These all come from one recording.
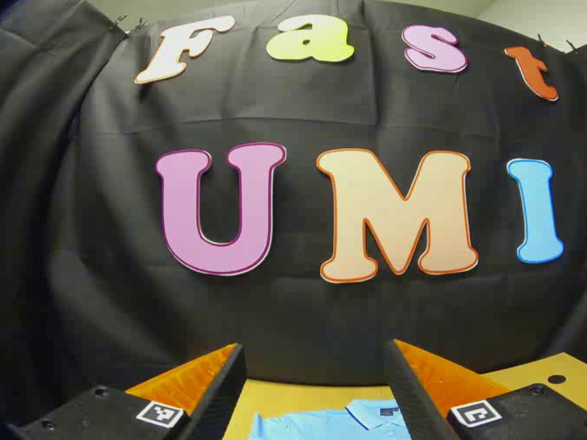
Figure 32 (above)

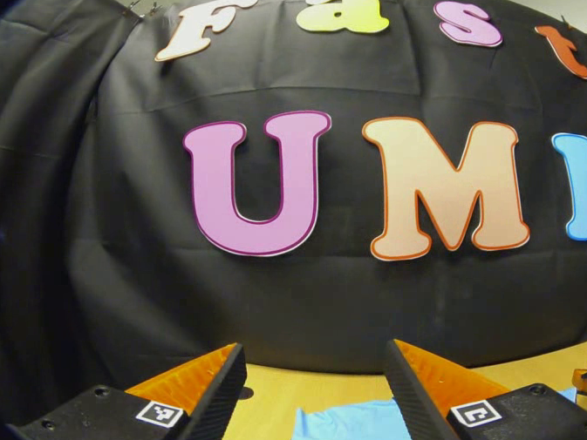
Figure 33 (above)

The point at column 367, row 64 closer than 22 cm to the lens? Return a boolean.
False
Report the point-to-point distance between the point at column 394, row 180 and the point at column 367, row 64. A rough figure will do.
32 cm.
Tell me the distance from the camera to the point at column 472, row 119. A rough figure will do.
45 cm.
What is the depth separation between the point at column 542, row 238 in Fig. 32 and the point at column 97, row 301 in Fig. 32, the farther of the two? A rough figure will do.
13 cm.
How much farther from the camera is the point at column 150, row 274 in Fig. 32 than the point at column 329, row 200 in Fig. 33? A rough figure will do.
9 cm.
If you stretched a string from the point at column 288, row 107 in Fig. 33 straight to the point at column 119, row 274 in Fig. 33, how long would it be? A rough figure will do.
59 cm.
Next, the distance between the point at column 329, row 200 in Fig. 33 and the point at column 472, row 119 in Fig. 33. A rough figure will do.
36 cm.
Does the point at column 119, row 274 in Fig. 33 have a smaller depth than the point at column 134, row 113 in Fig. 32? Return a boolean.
True
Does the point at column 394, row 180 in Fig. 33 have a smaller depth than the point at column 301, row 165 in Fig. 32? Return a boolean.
True
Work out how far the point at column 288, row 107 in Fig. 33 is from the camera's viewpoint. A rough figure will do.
54 cm.
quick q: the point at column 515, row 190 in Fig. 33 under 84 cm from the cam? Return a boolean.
True
